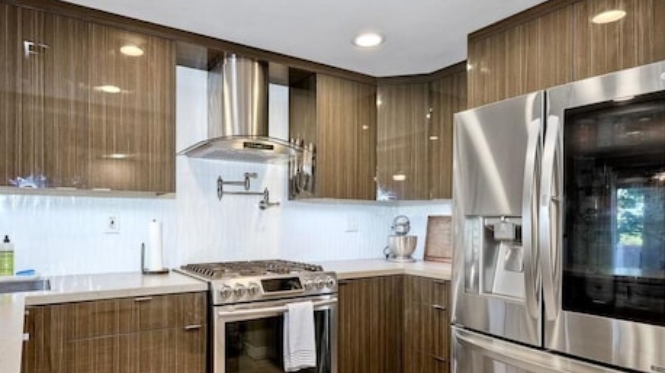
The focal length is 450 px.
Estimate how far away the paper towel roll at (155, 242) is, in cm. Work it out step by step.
Edges: (155, 219), (154, 272)
Actual size ≈ 29.5 cm
Apparent size = sqrt((155 - 154)^2 + (272 - 219)^2) = 53 px
Depth = focal length * actual size / apparent size = 450 * 29.5 / 53 = 250.5 cm
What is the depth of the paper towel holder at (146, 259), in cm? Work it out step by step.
Edges: (141, 243), (167, 273)
Actual size ≈ 22.2 cm
Apparent size = sqrt((167 - 141)^2 + (273 - 243)^2) = 40 px
Depth = focal length * actual size / apparent size = 450 * 22.2 / 40 = 249.8 cm
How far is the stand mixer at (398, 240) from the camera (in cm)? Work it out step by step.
Edges: (405, 215), (392, 259)
Actual size ≈ 34.6 cm
Apparent size = sqrt((405 - 392)^2 + (259 - 215)^2) = 46 px
Depth = focal length * actual size / apparent size = 450 * 34.6 / 46 = 338.5 cm
